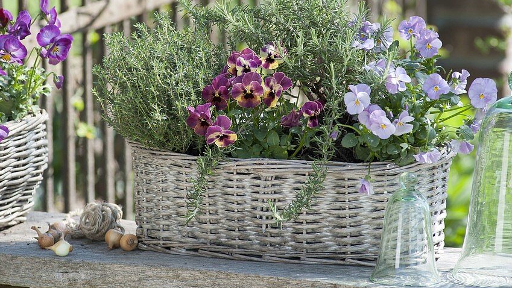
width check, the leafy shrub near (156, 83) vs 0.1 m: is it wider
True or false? true
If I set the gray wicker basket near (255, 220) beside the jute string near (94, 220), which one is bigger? The gray wicker basket, I'd say.
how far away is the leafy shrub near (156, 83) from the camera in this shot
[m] Somewhere near 1.69 m.
